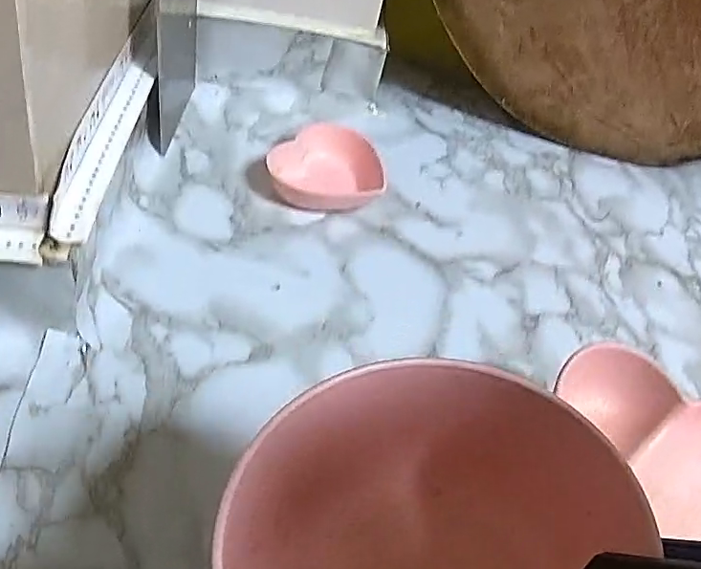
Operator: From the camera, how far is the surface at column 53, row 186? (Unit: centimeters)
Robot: 29.1 centimeters
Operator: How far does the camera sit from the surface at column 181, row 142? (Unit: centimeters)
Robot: 44.4 centimeters
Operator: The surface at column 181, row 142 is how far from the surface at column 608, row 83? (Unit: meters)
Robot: 0.310 meters
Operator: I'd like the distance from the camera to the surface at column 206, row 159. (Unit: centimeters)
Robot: 43.6 centimeters
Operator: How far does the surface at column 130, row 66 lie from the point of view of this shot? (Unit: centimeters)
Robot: 38.8 centimeters
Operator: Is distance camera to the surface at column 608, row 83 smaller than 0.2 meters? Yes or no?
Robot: No
